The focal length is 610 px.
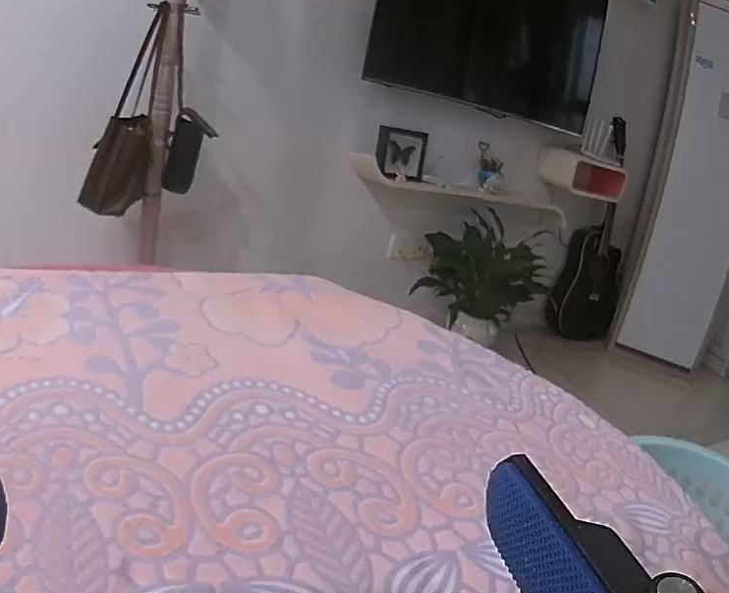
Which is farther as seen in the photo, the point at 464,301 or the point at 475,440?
the point at 464,301

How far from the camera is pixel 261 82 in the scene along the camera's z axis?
5.617ft

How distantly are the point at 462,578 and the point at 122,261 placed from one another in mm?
1669

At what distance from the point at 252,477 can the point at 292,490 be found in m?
0.02

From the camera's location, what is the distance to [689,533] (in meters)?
0.27

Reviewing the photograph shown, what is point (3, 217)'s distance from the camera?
58.54 inches

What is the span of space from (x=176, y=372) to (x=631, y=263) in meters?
2.75

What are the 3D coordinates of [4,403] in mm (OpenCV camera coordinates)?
(-165, 51, 242)

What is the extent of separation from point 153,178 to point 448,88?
3.453 feet

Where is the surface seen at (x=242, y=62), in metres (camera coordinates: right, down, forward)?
(-0.340, -0.690, 1.662)

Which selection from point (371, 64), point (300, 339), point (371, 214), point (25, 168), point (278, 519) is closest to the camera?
point (278, 519)

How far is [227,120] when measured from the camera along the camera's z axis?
1.71 meters

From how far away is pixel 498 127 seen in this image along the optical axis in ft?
7.14

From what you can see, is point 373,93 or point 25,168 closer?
point 25,168

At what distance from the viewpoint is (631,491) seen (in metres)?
0.30

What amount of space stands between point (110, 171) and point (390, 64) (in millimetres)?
966

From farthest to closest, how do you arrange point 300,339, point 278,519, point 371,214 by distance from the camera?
point 371,214 > point 300,339 > point 278,519

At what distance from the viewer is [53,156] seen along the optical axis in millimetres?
1487

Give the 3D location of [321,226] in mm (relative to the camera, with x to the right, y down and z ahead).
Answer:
(-139, -230, 1993)

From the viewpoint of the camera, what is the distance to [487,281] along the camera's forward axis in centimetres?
206.1

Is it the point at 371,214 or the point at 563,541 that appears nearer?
the point at 563,541

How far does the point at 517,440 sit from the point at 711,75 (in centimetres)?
260.8

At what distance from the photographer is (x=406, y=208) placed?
83.50 inches
